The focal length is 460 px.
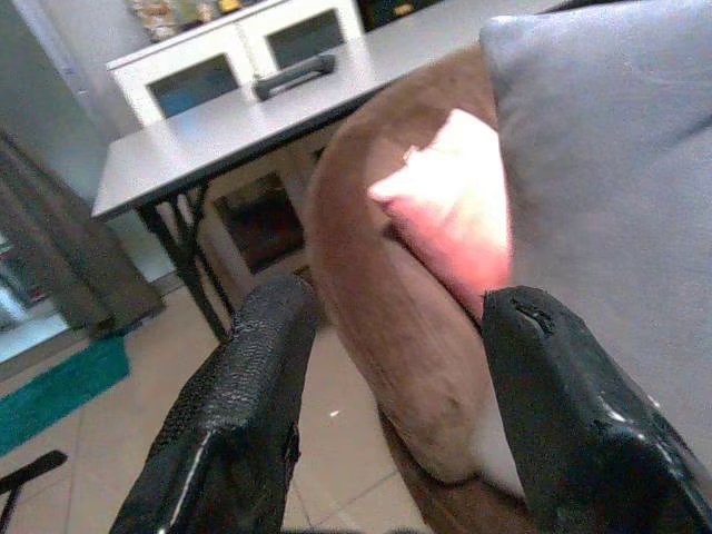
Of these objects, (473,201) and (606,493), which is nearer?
(606,493)

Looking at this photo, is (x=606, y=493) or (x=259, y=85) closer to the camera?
(x=606, y=493)

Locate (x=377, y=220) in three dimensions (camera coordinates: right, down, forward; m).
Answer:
(0.022, -0.055, 0.531)

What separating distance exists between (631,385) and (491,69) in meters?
0.273

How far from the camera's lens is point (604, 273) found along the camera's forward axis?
0.829 ft

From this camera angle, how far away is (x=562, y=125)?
10.08 inches

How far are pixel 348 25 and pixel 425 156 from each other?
3.522 ft

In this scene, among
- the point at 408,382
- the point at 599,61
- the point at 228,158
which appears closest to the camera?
the point at 599,61

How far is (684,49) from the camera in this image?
0.718 feet

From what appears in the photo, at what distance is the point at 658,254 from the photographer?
231 mm

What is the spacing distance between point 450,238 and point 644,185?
252 millimetres

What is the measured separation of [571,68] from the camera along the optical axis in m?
0.250

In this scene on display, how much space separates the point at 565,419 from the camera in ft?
0.218

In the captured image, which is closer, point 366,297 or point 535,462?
point 535,462

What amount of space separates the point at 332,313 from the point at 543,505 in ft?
1.440

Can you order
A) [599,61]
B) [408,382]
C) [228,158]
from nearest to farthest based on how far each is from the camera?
[599,61], [408,382], [228,158]

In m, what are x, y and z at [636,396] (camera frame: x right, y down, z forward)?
(0.038, 0.018, 0.063)

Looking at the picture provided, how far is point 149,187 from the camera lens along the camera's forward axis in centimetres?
72.9

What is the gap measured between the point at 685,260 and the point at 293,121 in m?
0.669

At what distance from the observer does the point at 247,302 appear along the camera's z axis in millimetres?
83

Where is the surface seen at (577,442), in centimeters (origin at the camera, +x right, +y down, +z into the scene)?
(3.0, 2.4, 6.3)

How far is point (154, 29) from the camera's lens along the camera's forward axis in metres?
1.450

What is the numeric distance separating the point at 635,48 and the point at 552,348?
0.231m
